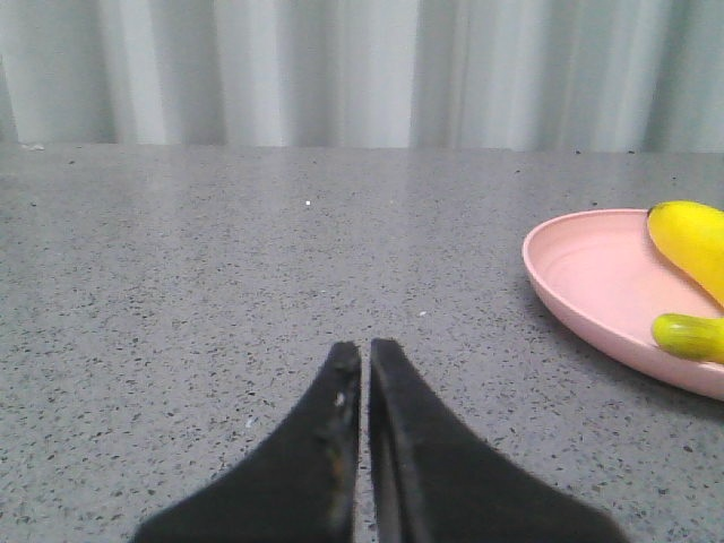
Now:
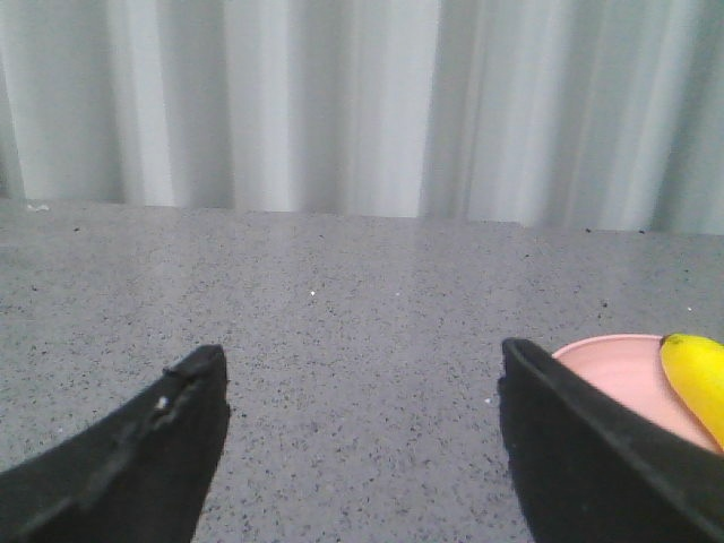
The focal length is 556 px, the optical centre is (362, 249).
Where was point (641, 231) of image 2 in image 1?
[632, 151]
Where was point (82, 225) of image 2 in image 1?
[76, 159]
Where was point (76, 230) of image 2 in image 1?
[71, 163]
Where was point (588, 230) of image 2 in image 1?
[579, 152]
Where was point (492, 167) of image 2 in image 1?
[482, 94]
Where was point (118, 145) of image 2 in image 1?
[108, 85]
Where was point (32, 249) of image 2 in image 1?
[28, 177]
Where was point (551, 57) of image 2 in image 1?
out of view
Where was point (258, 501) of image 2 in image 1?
[259, 342]
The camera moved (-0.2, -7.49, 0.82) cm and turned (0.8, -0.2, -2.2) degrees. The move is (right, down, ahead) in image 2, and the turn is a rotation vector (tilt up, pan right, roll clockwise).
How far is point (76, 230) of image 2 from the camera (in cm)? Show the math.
In image 1: (71, 163)
Lens distortion: small
Corrected for the turn = (71, 163) rotated by (-0.8, 0.2, 2.2) degrees = (77, 160)
Disparity in y = 160 - 230 = -70 px
Pixels from centre = 160 - 249 = -89 px
Depth = (focal length * move down - pixels from centre * move ahead) / disparity = (556 * (-7.49) - (-89) * 0.82) / (-70) = (-4164.44 - (-72.98)) / (-70) = -4091.46 / (-70) = 58.4 cm
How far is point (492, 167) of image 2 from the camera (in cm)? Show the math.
In image 1: (482, 94)
Lens distortion: small
Corrected for the turn = (482, 94) rotated by (-0.8, 0.2, 2.2) degrees = (489, 107)
Disparity in y = 107 - 167 = -60 px
Pixels from centre = 107 - 249 = -142 px
Depth = (focal length * move down - pixels from centre * move ahead) / disparity = (556 * (-7.49) - (-142) * 0.82) / (-60) = (-4164.44 - (-116.44)) / (-60) = -4048 / (-60) = 67.5 cm
